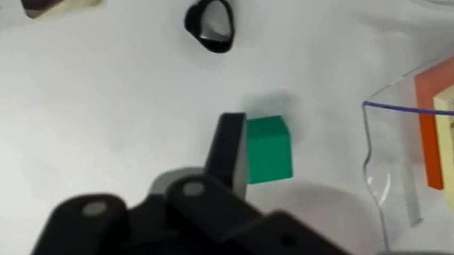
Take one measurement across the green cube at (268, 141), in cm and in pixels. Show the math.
Physical span ≈ 4.0 cm
Edge pixels: (267, 116), (271, 182)
Span in the image = √((271 − 267)² + (182 − 116)²) = 66 px
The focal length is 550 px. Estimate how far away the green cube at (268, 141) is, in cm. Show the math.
Distance = focal length × physical span / span in the image = 550 × 4.0 / 66 = 33.3 cm
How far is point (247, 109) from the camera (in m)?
0.350
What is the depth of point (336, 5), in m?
0.342
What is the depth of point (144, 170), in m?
0.346
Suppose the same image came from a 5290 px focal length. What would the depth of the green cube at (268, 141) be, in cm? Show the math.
Distance = focal length × physical span / span in the image = 5290 × 4.0 / 66 = 320.6 cm
